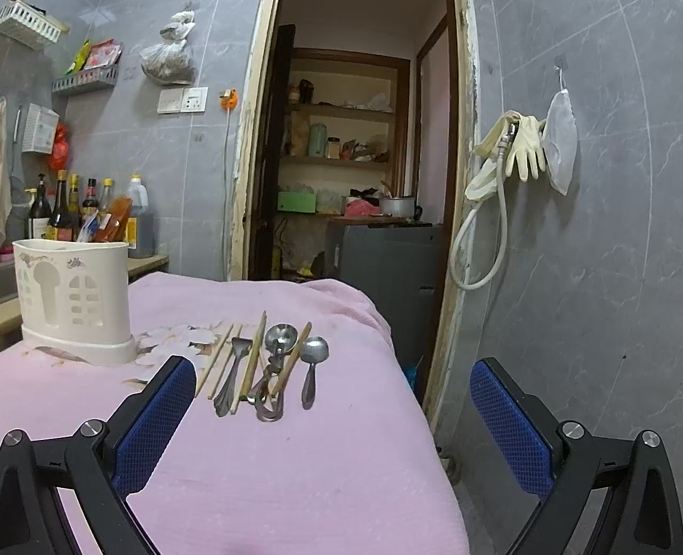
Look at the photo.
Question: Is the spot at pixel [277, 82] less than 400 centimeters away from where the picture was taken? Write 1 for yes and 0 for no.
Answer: 1

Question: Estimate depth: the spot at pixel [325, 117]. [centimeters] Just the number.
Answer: 216.4

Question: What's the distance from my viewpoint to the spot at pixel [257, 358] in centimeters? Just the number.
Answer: 36.7

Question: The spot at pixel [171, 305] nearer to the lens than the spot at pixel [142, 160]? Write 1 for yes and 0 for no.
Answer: 1

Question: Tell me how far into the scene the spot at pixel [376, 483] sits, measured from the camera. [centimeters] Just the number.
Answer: 19.4

